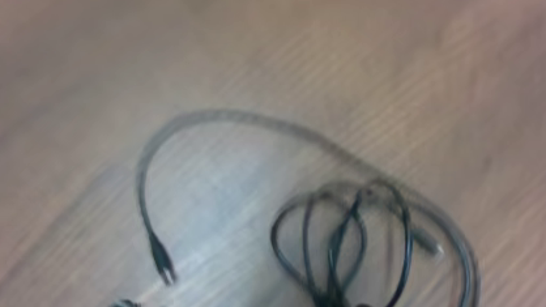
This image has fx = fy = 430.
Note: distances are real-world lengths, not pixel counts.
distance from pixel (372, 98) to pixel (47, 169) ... 332mm
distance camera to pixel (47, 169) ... 406mm
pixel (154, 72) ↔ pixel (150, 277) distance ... 205mm
